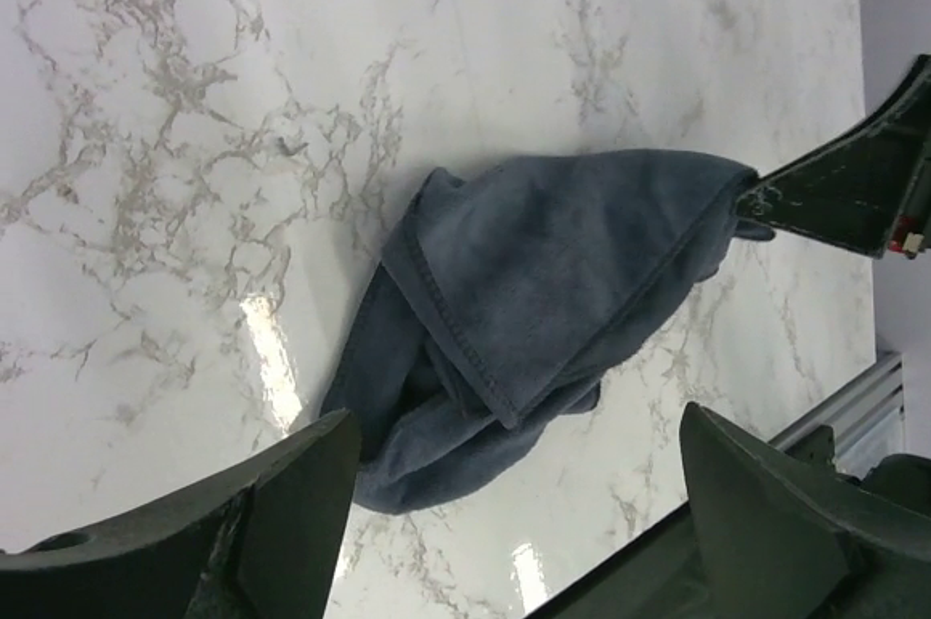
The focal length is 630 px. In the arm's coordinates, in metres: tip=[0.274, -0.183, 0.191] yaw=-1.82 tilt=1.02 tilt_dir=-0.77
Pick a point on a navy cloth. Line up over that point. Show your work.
Navy cloth: at (530, 275)
Spot straight below the gripper: (272, 372)
Offset right in the image ≈ 0.120 m
Offset up in the image ≈ 0.048 m
Image right, in the arm's axes = (cos(yaw), sin(yaw)) = (cos(-1.82), sin(-1.82)) = (-0.247, -0.969)
Image up, in the arm's axes = (-sin(yaw), cos(yaw)) = (0.969, -0.247)
Move = offset right × image right + offset up × image up = 0.120 × (-0.247, -0.969) + 0.048 × (0.969, -0.247) = (0.017, -0.128) m
Goal = tip + move = (0.274, -0.183) + (0.017, -0.128) = (0.291, -0.311) m
Length of the move = √(0.017² + (-0.128)²) = 0.129 m
Lined up already (within 0.02 m)? 0.129 ≥ 0.02, so no
